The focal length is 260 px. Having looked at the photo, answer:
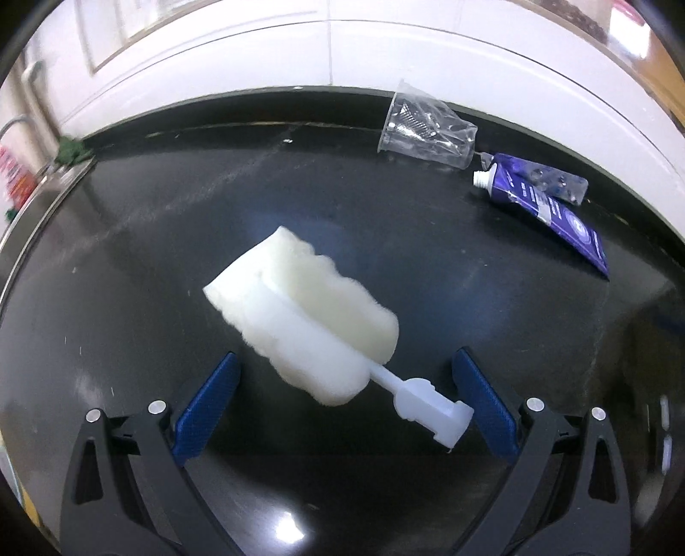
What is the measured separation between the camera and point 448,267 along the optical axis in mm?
144

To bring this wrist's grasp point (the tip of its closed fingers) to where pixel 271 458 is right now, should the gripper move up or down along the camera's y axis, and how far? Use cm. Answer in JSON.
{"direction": "down", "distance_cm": 4.4}

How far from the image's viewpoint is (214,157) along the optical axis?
217 millimetres

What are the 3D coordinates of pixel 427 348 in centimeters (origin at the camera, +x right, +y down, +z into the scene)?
(4.0, 3.4, 11.9)

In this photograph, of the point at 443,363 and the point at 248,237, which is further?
the point at 248,237

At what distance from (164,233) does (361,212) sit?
0.481 feet

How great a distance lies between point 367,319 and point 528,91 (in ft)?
0.829

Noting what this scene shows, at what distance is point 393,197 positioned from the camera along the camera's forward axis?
175 millimetres

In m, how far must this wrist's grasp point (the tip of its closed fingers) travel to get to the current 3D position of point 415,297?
0.045

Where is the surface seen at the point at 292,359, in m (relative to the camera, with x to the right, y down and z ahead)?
(-0.019, 0.029, 0.091)

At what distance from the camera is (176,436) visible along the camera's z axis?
0.179ft

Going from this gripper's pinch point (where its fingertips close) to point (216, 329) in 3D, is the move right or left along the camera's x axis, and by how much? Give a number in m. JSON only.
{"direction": "left", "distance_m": 0.066}

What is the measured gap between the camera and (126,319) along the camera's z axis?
0.126 meters

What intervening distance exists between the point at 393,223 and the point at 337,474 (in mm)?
143

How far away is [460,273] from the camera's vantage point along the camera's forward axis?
0.142 meters

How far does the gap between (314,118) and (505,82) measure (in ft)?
0.640

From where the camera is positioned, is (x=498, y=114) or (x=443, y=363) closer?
(x=443, y=363)

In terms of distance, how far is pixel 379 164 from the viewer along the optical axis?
0.649 feet

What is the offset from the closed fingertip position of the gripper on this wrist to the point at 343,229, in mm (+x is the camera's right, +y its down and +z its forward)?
(0, -64, 29)

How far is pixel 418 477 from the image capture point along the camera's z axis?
0.087m

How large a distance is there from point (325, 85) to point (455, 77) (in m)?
0.128

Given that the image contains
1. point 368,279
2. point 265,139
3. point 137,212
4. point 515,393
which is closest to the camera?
point 515,393

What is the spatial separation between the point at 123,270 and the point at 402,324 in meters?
0.198

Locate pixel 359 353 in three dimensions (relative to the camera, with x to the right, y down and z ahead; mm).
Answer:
(6, 29, 98)

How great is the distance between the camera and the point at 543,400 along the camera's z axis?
0.324 feet

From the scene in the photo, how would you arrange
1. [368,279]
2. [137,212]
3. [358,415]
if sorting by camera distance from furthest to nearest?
[137,212], [368,279], [358,415]

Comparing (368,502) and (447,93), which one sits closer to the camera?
(368,502)
